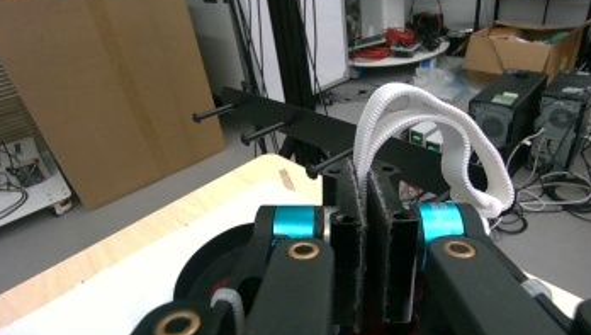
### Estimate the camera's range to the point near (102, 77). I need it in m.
It's about 1.57 metres away.

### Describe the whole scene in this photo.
A black robotic gripper with shiny blue parts is seen up close above a pale work surface. Behind it is a cluttered indoor workspace with a grey floor, a large brown panel on the left, and dark equipment and loose cables on the right.

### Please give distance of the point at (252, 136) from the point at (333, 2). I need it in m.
It's about 2.22 metres.

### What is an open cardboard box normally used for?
It is normally used for storing or carrying things.

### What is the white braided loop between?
The white braided loop is between the two black gripper jaws.

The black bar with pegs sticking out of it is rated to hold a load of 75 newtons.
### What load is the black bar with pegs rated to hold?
It is rated to hold a load of 75 newtons.

